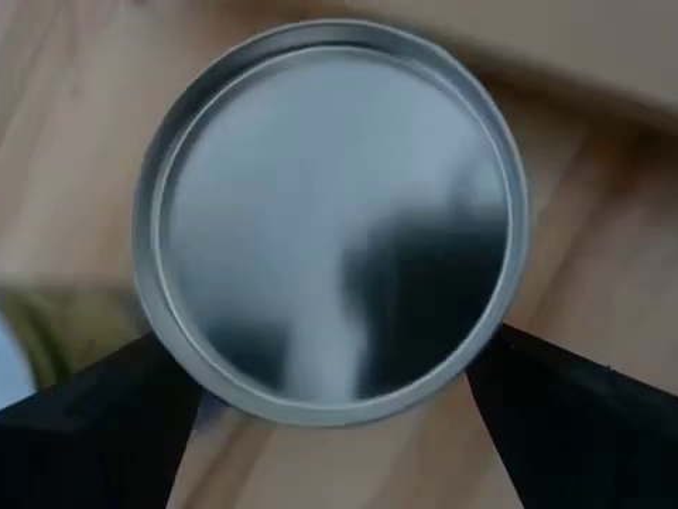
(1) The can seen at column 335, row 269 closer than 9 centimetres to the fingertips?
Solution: Yes
